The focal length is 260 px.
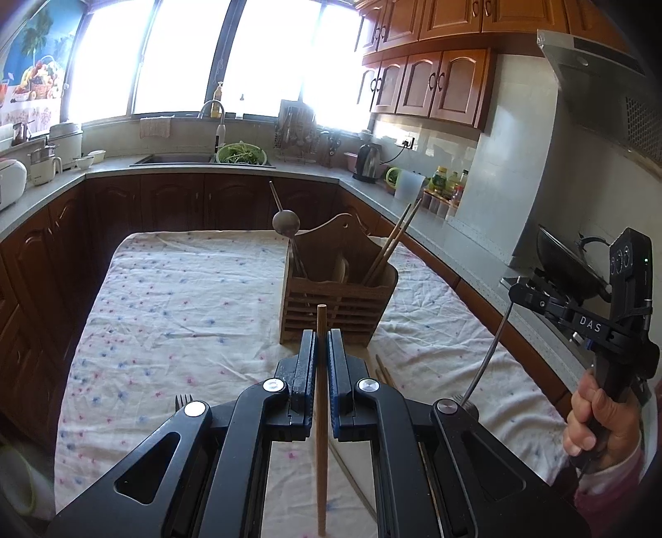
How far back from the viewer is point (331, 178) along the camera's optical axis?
4.391 feet

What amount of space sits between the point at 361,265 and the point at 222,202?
106.6 centimetres

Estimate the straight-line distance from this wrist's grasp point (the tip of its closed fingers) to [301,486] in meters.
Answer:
0.197

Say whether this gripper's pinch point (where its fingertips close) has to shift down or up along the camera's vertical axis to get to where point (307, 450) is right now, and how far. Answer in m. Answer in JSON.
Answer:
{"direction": "down", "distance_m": 0.163}

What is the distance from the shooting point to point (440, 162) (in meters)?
1.312

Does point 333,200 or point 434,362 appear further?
point 333,200

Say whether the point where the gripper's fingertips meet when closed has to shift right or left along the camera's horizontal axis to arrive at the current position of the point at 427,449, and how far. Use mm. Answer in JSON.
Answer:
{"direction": "right", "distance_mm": 32}

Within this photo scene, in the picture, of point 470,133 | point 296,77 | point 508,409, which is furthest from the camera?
point 296,77

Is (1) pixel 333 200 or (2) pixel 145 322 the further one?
(1) pixel 333 200

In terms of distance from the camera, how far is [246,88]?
1.473 meters

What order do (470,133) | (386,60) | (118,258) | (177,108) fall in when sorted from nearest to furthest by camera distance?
(118,258), (470,133), (386,60), (177,108)

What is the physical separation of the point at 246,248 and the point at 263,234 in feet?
0.214

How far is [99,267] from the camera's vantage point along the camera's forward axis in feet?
3.624

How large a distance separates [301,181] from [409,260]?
82.0 cm

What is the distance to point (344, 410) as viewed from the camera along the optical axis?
0.067 meters

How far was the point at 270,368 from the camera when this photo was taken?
32.2 centimetres

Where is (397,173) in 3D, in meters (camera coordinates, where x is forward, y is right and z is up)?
(1.139, 0.386, 0.477)

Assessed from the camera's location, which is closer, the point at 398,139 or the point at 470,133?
the point at 470,133

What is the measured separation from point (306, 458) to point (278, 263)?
0.402 m

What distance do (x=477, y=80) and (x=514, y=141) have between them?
32.8cm

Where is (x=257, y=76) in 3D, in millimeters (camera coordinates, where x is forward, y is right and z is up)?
(1449, -451, 1447)

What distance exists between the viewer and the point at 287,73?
1.505 m

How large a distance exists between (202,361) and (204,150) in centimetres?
162.1

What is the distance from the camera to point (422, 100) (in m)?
1.037

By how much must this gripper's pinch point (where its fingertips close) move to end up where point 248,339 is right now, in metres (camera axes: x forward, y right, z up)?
(0.226, -0.103, -0.065)

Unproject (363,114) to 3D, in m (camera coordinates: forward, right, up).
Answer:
(1.834, 0.382, 1.321)

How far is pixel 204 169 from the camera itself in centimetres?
109.1
